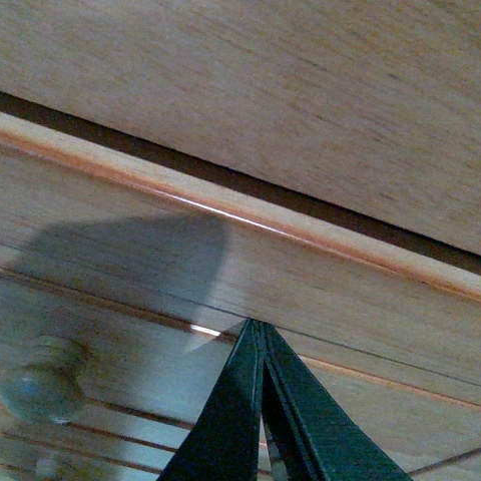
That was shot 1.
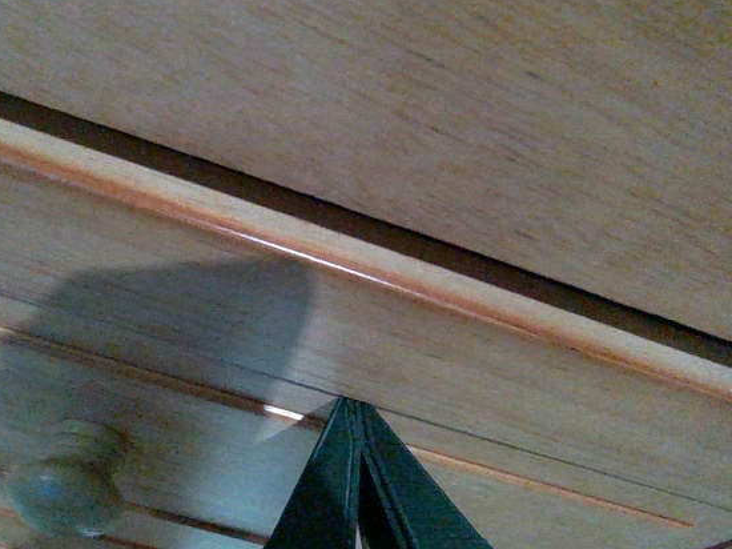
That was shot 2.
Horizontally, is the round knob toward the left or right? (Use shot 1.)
left
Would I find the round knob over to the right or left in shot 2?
left
